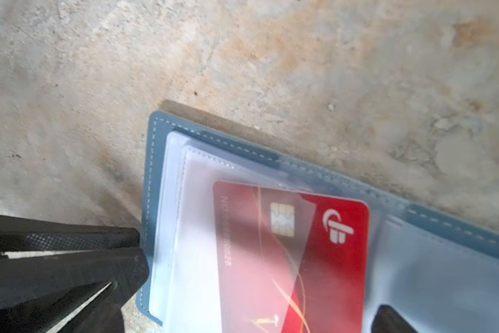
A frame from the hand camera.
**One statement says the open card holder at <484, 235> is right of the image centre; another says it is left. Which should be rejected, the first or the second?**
the second

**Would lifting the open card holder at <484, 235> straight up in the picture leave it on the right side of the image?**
yes

